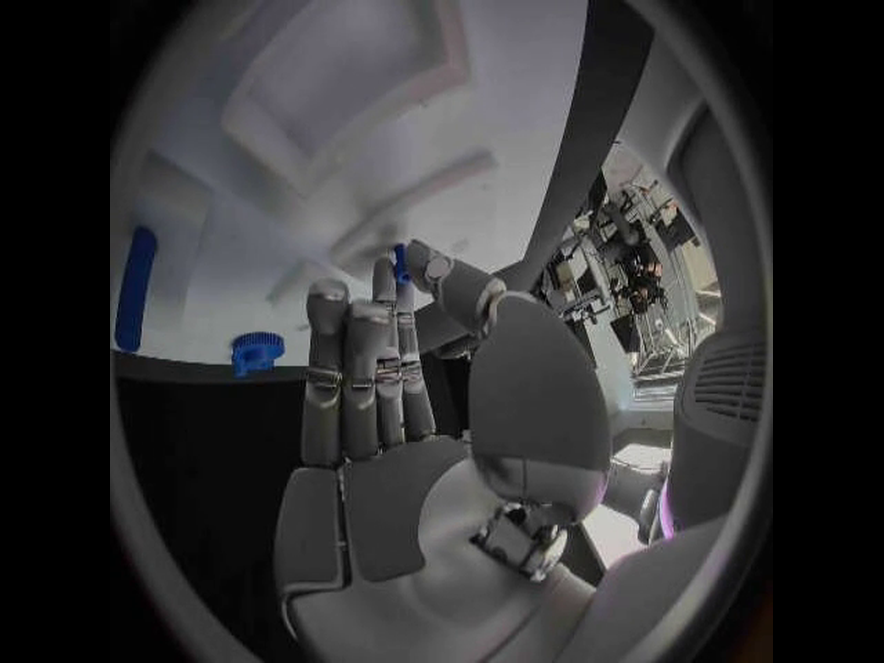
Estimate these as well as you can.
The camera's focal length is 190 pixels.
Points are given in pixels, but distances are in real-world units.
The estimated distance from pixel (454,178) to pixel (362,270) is 0.083 meters.
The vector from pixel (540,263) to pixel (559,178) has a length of 0.170 meters.
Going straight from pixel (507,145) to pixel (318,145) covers 0.093 meters.
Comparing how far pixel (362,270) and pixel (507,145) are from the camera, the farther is pixel (362,270).
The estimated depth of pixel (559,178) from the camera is 0.111 meters.
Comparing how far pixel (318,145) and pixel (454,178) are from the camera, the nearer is pixel (318,145).
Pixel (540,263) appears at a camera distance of 0.267 meters.
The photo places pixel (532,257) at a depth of 0.238 meters.
